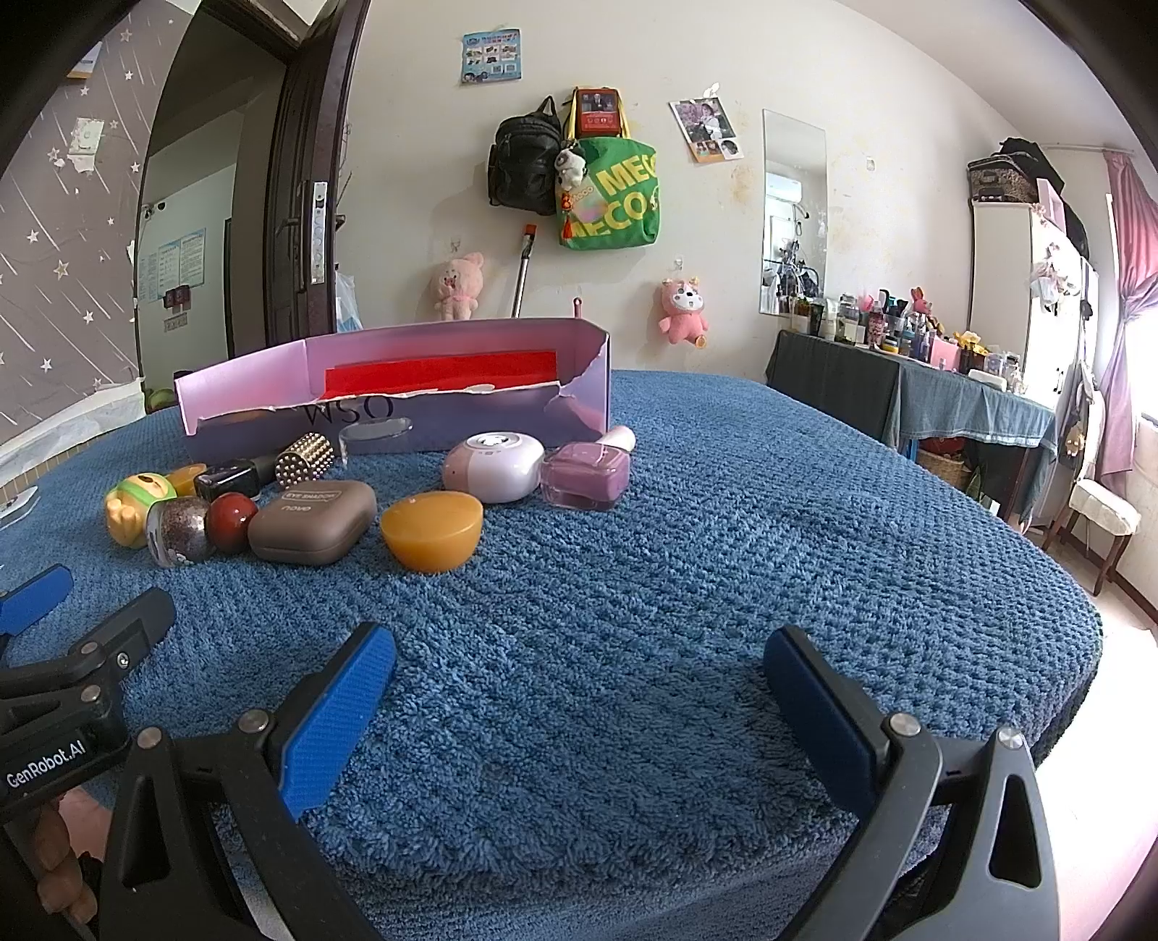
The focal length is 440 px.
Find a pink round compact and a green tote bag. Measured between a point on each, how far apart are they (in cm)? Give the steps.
Pink round compact: at (492, 467), depth: about 18.8 cm
Green tote bag: at (616, 195), depth: about 111.7 cm
Difference in the image plane: about 93.2 cm
Depth difference = 111.7 - 18.8 = 92.9 cm
Total distance = sqrt(difference in the image plane^2 + depth difference^2) = sqrt(93.2^2 + 92.9^2) = 131.6 cm
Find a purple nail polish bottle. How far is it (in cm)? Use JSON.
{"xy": [585, 475], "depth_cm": 19.3}
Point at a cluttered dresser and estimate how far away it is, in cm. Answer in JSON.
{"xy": [904, 339], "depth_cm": 133.1}
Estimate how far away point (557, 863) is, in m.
0.062
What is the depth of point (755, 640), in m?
0.118
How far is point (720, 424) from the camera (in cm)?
32.8
